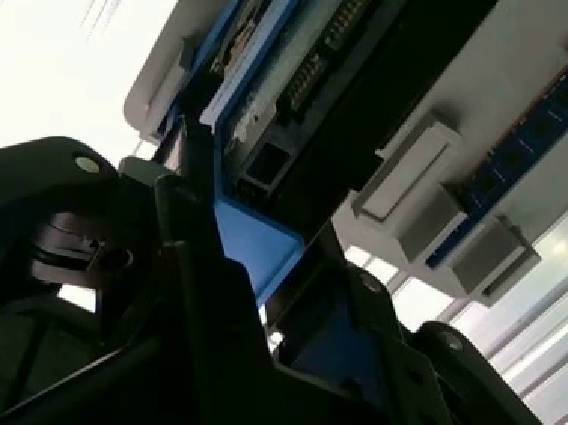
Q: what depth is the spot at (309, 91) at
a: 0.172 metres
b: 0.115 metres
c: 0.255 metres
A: b: 0.115 metres
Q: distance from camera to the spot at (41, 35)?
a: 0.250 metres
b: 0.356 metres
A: a: 0.250 metres
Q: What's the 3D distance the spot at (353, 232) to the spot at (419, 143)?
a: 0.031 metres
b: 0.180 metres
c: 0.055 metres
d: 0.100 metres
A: c: 0.055 metres
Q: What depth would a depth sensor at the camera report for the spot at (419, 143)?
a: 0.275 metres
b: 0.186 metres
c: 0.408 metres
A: a: 0.275 metres
